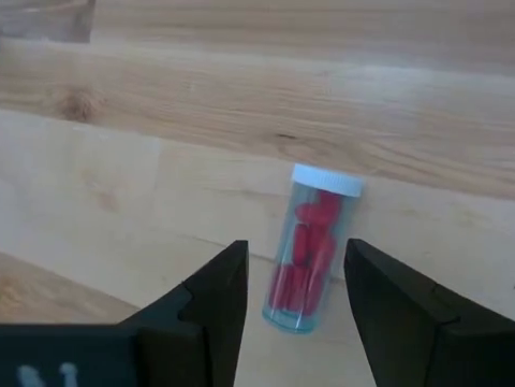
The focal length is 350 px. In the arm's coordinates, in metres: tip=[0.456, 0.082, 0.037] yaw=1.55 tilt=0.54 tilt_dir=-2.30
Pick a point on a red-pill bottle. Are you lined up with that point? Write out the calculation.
Red-pill bottle: at (326, 189)
Going straight down, the gripper lands at: (322, 242)
Error right in the image ≈ 0.004 m
Error up in the image ≈ 0.020 m
Image right, in the arm's axes = (cos(yaw), sin(yaw)) = (cos(1.55), sin(1.55)) = (0.021, 1.000)
Image up, in the arm's axes = (-sin(yaw), cos(yaw)) = (-1.000, 0.021)
Move = error right × image right + error up × image up = 0.004 × (0.021, 1.000) + 0.020 × (-1.000, 0.021) = (-0.020, 0.004) m
Target = tip + move = (0.456, 0.082) + (-0.020, 0.004) = (0.436, 0.086) m
Distance to move = √((-0.020)² + 0.004²) = 0.02040 m
Lined up (within 0.02 m)? 0.02040 ≥ 0.02, so no
